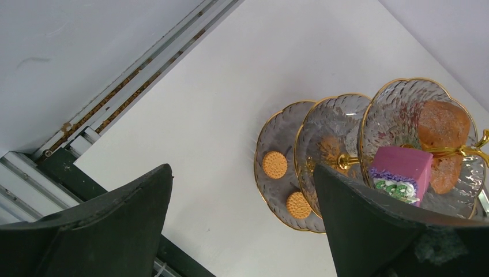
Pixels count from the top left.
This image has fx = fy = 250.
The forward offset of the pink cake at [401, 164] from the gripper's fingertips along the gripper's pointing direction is 0.044 meters.
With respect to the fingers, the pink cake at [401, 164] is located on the right.
